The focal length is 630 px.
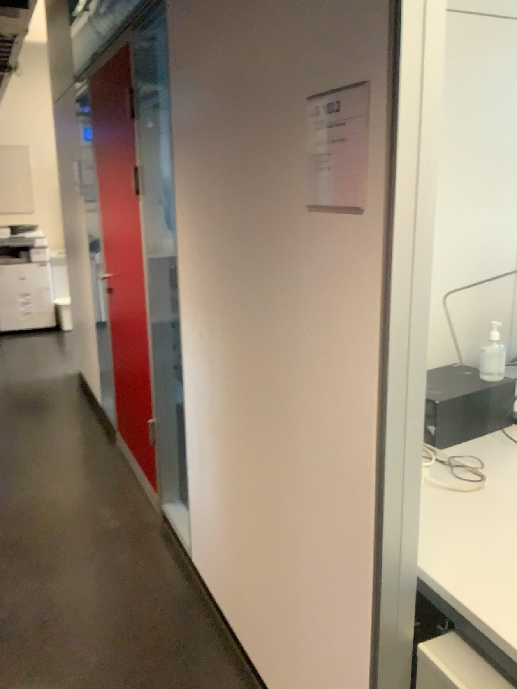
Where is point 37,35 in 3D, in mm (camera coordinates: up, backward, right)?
(1639, -3313, -1168)

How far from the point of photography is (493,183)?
2.58m

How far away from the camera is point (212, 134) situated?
1.72 metres

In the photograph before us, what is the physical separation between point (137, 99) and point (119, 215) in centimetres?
59

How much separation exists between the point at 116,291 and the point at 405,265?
2.22 m

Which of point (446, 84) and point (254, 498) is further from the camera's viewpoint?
point (446, 84)

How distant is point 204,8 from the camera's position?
66.3 inches

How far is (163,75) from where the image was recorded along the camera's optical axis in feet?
6.80

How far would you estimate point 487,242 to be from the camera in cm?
267

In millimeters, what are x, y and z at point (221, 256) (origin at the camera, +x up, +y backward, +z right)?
(249, -1776, -104)

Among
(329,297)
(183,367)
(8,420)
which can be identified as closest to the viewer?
(329,297)

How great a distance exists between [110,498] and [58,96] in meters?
2.49

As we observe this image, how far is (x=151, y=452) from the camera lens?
301 centimetres

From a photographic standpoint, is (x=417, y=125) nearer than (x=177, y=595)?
Yes

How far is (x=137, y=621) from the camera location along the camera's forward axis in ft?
7.51

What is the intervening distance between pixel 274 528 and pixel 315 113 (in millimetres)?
1028

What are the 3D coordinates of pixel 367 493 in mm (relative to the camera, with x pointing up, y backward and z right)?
(-286, -1211, 210)

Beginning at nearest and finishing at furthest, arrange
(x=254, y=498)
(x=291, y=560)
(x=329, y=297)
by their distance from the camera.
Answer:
1. (x=329, y=297)
2. (x=291, y=560)
3. (x=254, y=498)

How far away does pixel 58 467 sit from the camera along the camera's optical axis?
357 centimetres

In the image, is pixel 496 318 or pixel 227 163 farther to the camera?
pixel 496 318

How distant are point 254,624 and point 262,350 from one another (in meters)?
0.88

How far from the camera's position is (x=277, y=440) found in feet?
5.12

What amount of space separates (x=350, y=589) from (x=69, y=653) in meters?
1.31
